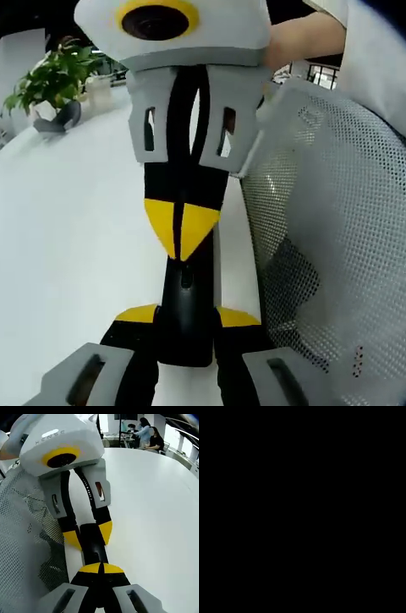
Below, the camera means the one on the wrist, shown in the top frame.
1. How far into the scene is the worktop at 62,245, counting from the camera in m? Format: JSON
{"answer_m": 0.145}
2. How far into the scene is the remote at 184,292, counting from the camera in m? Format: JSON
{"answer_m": 0.118}
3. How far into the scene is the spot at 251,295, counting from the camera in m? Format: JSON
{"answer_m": 0.129}
